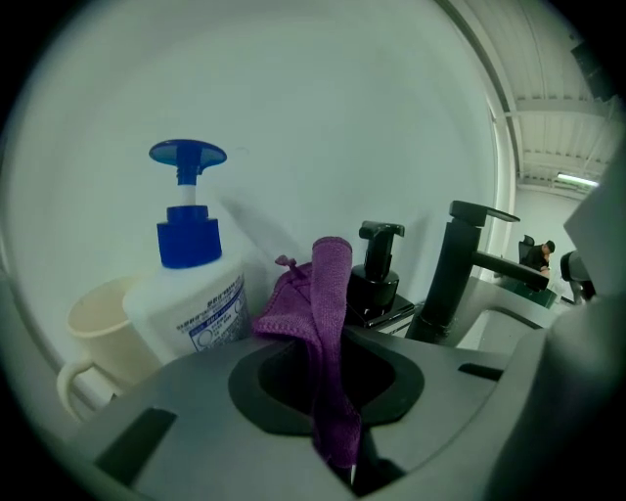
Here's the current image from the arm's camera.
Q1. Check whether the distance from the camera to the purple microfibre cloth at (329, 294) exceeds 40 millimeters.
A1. Yes.

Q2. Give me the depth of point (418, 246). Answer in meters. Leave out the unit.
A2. 0.206

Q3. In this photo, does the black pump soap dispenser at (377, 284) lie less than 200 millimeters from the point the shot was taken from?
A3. Yes.

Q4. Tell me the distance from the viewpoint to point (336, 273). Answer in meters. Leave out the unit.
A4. 0.096

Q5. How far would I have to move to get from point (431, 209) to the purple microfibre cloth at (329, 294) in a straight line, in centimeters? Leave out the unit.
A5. 23.2

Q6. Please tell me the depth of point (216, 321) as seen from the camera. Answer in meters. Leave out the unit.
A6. 0.061

